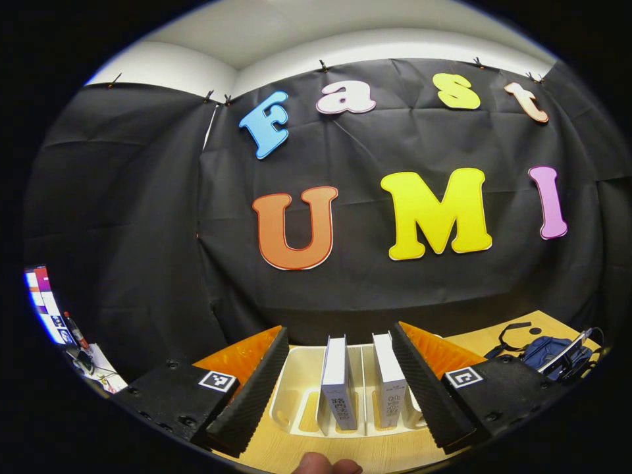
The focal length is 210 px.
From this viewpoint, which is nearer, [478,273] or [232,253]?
[478,273]

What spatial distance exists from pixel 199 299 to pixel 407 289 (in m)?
0.72

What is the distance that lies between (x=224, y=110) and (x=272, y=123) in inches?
13.54

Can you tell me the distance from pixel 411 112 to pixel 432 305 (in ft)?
2.18

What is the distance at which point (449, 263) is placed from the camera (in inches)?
18.79

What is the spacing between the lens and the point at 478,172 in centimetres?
42.8

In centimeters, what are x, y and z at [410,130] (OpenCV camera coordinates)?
(26.6, -36.0, 49.3)

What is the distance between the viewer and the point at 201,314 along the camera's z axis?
0.66 metres

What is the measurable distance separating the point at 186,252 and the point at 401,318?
0.76 m

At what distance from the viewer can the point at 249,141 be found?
668mm

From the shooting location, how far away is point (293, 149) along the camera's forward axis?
0.61 m

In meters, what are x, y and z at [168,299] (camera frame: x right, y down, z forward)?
(-0.525, 0.241, 0.566)

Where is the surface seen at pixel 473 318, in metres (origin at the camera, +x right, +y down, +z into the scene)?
(0.479, 0.290, 0.467)

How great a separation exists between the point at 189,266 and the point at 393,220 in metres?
0.71

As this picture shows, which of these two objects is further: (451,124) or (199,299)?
(199,299)

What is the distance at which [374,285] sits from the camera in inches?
21.75

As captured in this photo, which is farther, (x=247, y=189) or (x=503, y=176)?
(x=247, y=189)

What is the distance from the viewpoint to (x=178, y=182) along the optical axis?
0.64 m

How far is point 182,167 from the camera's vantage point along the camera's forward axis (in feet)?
2.14

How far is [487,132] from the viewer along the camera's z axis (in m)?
0.40

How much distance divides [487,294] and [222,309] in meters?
0.91
